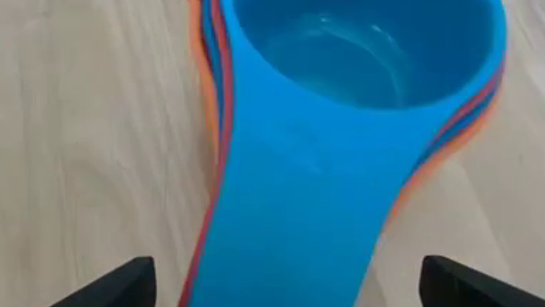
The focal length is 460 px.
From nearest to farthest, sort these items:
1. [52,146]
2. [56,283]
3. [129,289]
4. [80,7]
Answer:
[129,289] < [56,283] < [52,146] < [80,7]

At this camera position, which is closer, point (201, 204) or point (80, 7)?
point (201, 204)

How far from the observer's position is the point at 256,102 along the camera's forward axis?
0.310 feet

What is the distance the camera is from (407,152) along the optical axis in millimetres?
96

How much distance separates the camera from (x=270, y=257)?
3.48 inches

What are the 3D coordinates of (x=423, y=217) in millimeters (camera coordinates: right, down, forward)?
(53, 23, 164)

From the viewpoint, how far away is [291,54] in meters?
0.132

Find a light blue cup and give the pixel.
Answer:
(355, 93)

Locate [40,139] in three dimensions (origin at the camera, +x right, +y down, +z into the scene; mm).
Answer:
(-81, -5, 157)

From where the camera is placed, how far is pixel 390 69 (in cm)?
13.5

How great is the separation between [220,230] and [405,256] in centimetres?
8.9

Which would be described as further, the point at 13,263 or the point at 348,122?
the point at 13,263

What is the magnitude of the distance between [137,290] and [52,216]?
0.239 feet

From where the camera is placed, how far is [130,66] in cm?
17.6

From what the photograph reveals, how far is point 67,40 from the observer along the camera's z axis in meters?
0.177

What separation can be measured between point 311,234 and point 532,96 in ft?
0.492

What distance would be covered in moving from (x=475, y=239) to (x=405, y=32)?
0.256 ft

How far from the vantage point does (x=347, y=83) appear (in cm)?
13.3
